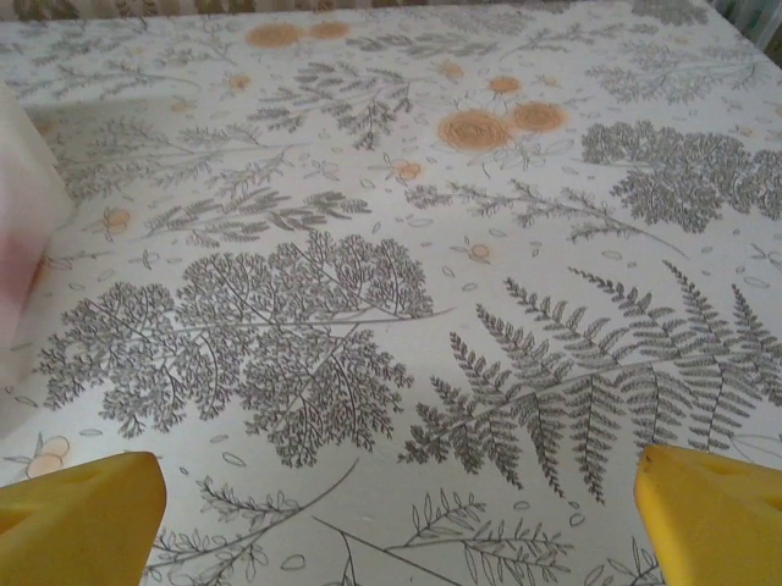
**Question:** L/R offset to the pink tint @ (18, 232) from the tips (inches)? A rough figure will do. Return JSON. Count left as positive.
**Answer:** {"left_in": 6}

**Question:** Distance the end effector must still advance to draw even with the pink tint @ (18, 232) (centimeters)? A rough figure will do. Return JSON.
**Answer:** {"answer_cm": 12}

